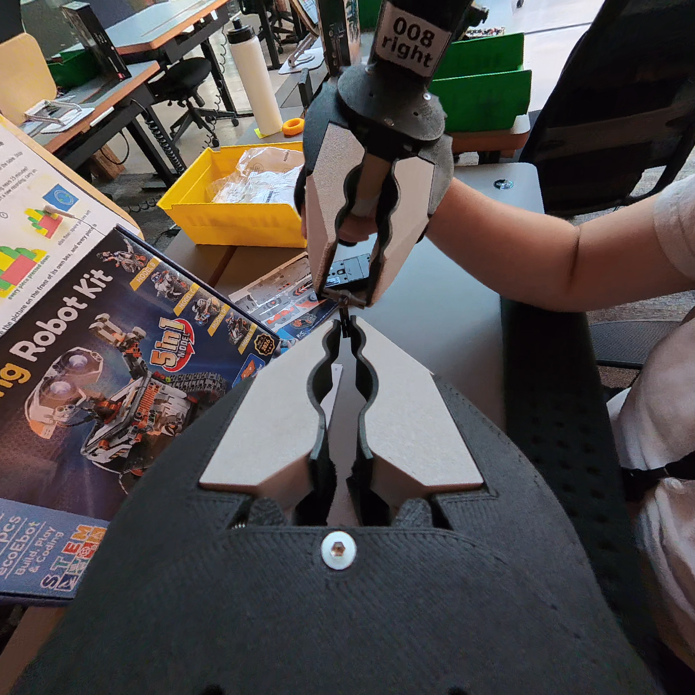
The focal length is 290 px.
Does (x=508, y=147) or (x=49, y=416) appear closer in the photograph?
(x=49, y=416)

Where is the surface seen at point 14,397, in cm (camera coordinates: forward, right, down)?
(24.4, -27.9, 4.2)

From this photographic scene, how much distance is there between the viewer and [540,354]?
1.190ft

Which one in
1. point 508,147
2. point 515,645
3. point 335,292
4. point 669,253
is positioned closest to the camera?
point 515,645

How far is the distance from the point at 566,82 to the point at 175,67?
305.3cm

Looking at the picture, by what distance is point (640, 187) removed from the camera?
50.85 inches

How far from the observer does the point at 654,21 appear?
0.577 meters

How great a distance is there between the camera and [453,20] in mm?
155

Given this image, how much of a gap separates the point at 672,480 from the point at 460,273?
0.341 metres

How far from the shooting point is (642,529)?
0.278m

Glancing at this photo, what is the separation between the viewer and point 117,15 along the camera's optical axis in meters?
2.154

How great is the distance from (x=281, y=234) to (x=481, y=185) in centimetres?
41.3

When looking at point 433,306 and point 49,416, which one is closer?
point 49,416

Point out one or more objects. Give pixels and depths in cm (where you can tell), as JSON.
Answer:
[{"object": "connector", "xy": [344, 298], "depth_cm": 15.4}, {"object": "grey table", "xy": [443, 308], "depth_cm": 44.8}, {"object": "robot kit box", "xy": [113, 357], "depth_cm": 29.1}, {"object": "thin black pin", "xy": [344, 324]}]

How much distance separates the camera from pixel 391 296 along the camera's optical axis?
477 mm

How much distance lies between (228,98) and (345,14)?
8.059 ft

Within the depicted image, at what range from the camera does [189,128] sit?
2825mm

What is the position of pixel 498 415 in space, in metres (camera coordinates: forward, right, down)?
(0.353, 0.183, 0.082)
